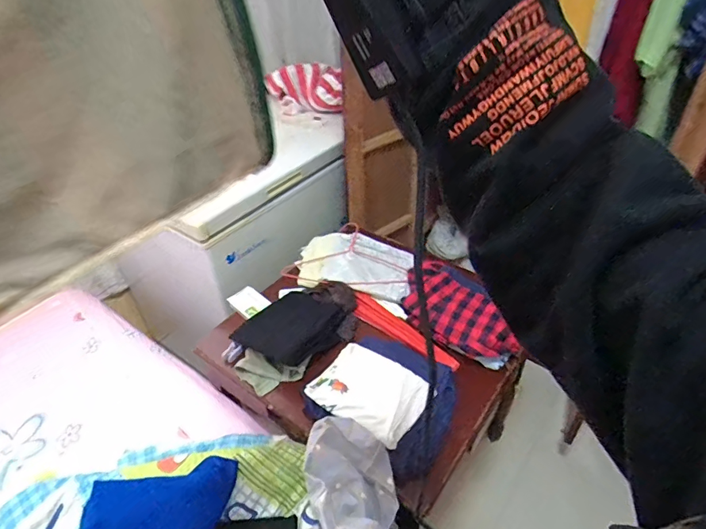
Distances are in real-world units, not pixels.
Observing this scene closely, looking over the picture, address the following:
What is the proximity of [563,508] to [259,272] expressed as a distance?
4.065 ft

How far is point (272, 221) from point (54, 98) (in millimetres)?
1116

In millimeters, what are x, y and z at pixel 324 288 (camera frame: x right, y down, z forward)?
(-76, 64, 1195)

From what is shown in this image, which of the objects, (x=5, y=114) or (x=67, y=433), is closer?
(x=5, y=114)

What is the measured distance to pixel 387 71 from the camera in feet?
0.77

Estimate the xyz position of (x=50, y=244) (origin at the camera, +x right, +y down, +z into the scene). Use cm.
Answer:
(-18.6, -1.3, 27.5)

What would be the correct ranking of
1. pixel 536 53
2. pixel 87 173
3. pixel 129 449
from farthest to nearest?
pixel 129 449 → pixel 87 173 → pixel 536 53

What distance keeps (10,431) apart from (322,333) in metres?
0.81

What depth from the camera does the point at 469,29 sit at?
235 millimetres

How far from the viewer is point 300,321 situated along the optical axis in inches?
43.69

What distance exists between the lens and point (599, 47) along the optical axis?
4.017ft

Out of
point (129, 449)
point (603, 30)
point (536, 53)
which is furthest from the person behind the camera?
point (603, 30)

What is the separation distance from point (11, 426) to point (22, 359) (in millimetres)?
223

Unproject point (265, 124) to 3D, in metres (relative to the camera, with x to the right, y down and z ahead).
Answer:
(-0.068, -0.108, 0.344)

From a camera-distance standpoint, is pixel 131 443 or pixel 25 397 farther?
pixel 25 397

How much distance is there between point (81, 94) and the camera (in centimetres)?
25.7

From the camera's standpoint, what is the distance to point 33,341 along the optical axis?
4.347ft

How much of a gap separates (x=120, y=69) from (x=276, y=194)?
42.41 inches

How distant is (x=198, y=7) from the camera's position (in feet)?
0.91

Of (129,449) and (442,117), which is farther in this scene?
(129,449)

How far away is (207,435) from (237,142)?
3.043 feet

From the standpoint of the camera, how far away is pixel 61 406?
1.16 m

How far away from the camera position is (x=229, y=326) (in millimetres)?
1134
